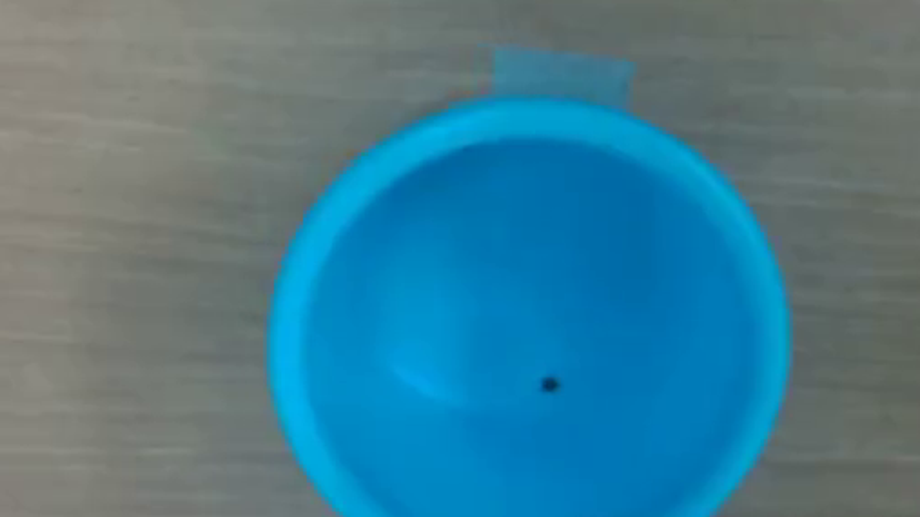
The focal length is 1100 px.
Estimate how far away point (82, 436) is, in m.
0.30
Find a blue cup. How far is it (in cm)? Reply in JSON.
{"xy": [530, 334], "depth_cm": 28.6}
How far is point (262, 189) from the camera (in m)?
0.28
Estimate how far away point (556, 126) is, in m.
0.20
